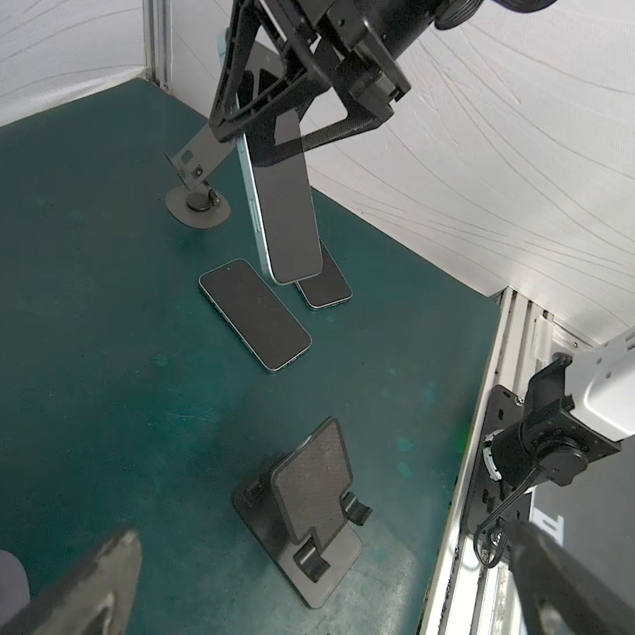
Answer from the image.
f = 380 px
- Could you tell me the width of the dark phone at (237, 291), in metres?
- 0.07 m
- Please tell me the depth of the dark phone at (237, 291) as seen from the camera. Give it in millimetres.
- 469 mm
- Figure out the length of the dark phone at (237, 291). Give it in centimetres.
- 14 cm
